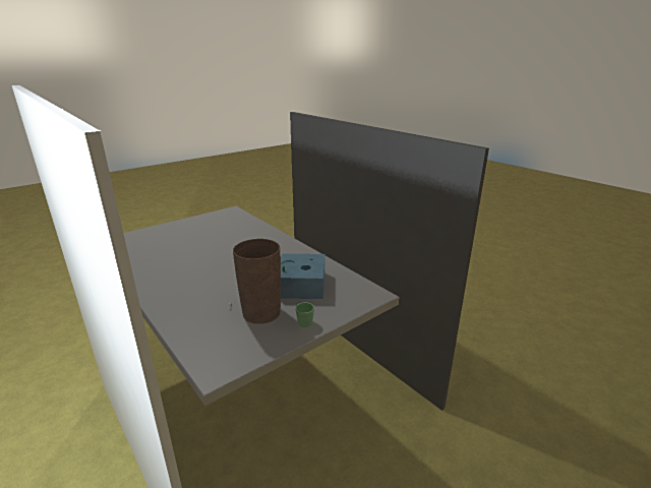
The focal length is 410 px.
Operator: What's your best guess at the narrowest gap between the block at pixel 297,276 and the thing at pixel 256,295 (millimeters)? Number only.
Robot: 24
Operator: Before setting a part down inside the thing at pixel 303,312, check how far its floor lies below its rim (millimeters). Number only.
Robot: 45
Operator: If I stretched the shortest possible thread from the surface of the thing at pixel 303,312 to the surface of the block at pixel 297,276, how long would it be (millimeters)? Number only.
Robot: 93
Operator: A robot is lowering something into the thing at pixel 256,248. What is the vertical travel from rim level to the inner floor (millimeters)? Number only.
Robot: 192
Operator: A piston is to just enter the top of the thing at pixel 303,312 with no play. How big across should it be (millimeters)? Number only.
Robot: 45
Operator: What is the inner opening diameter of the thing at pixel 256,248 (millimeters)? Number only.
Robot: 115
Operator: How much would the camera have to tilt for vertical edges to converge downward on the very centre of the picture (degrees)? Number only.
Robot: 65
